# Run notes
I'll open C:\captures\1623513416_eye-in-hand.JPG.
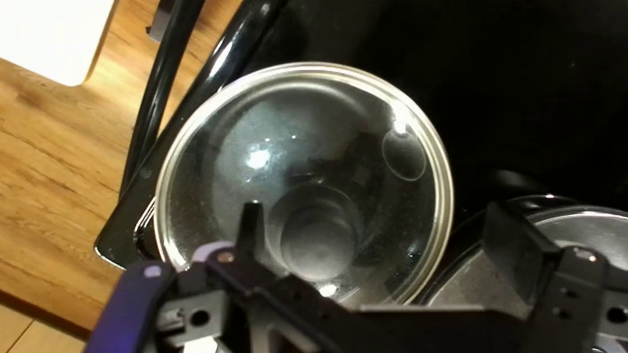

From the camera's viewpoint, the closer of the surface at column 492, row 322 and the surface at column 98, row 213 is the surface at column 492, row 322.
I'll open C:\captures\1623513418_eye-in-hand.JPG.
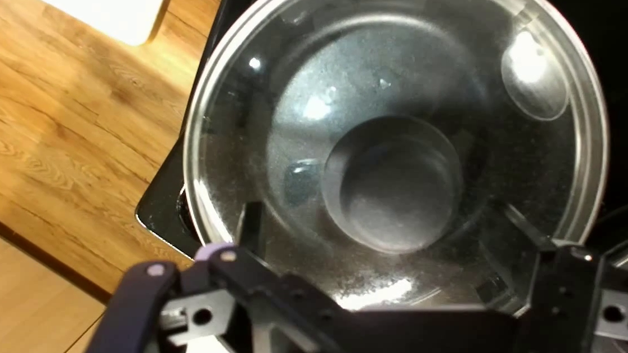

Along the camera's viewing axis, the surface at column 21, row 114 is 1198 millimetres out.
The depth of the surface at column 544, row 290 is 97 millimetres.
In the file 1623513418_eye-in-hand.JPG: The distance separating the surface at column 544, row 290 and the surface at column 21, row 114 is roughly 1455 millimetres.
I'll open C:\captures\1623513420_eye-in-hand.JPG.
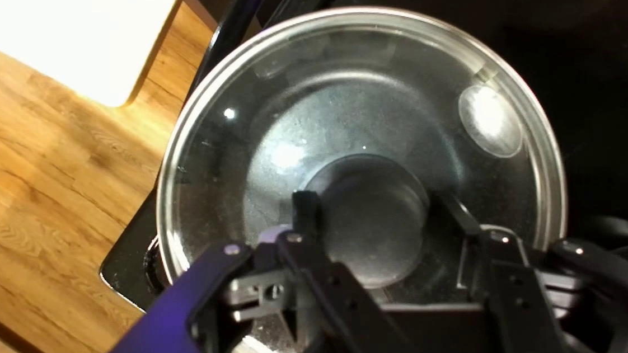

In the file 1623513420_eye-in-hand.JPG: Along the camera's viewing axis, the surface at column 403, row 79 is 211 millimetres out.
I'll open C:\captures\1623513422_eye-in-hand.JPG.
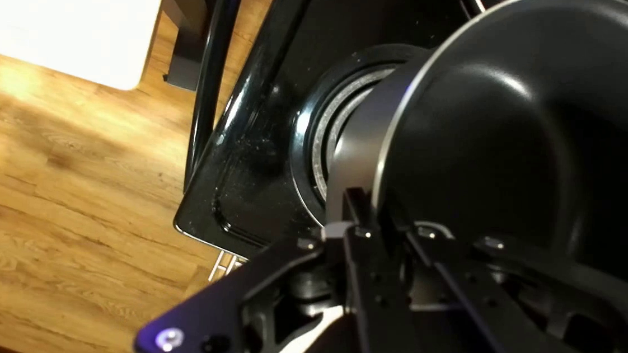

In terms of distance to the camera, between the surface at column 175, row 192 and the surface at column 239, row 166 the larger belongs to the surface at column 175, row 192.
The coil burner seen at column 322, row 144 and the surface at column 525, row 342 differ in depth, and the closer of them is the surface at column 525, row 342.
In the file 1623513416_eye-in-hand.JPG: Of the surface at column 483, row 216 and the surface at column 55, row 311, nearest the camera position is the surface at column 483, row 216.
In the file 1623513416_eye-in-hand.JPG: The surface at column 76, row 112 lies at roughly 1119 millimetres from the camera.
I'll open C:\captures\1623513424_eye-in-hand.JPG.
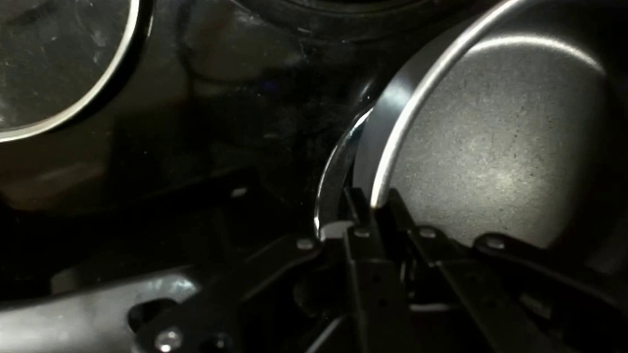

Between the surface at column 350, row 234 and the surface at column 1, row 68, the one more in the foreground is the surface at column 350, row 234.
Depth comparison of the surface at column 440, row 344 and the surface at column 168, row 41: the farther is the surface at column 168, row 41.
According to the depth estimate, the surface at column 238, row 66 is 239 millimetres from the camera.
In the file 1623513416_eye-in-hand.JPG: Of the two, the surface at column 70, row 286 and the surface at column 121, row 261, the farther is the surface at column 70, row 286.
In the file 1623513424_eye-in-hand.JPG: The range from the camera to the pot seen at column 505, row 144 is 220 millimetres.
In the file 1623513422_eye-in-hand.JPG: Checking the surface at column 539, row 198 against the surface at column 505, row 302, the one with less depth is the surface at column 505, row 302.
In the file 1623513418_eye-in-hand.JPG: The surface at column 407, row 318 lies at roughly 95 millimetres from the camera.
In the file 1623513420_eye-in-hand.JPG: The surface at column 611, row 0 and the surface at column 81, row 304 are 1373 millimetres apart.
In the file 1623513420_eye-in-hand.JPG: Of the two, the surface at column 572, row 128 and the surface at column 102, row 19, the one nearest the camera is the surface at column 572, row 128.
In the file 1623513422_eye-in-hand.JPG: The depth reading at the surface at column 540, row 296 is 111 millimetres.
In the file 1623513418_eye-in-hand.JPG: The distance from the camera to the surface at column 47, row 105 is 1186 millimetres.
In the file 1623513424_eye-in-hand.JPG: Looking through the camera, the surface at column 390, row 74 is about 244 millimetres away.
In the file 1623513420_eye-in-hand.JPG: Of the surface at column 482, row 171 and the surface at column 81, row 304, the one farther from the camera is the surface at column 81, row 304.
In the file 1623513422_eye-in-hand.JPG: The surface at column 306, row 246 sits 119 millimetres from the camera.
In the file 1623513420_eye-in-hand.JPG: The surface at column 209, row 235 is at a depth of 221 millimetres.
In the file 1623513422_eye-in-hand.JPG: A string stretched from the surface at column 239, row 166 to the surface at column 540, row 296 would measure 274 millimetres.
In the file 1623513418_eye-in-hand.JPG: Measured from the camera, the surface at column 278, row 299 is 90 millimetres away.
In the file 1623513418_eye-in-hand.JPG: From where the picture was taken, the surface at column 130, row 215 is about 1255 millimetres away.
